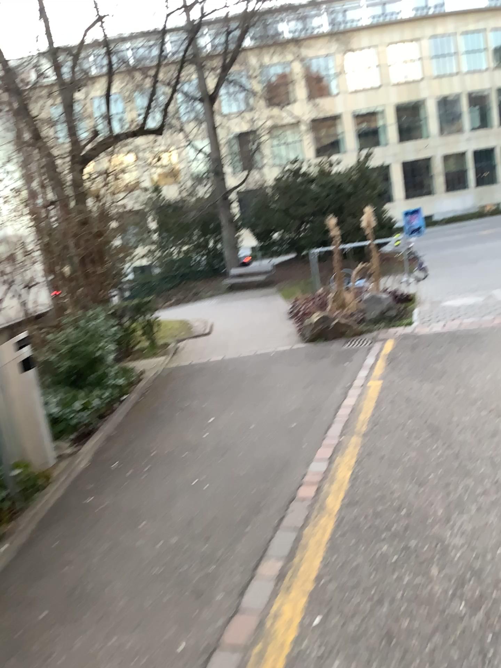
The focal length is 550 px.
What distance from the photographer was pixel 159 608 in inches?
95.4

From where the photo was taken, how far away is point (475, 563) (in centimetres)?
236

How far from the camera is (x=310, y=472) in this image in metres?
3.61

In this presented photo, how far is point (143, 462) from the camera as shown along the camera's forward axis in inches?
168

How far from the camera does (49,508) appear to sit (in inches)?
142

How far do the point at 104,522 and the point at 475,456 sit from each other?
229cm

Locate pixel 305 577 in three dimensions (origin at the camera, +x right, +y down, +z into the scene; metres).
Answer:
(0.25, 1.13, 2.49)

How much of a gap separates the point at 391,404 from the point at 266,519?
1959mm

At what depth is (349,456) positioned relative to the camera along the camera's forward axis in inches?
148

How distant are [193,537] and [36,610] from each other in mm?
831

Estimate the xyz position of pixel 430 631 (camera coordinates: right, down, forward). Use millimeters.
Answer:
(661, 1112, 2018)

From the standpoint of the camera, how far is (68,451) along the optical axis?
14.6 ft

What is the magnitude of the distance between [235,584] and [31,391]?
2.40 m

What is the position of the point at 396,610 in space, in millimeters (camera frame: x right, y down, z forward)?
(575, 1108, 2158)

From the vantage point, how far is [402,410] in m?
4.47

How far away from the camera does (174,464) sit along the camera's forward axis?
162 inches
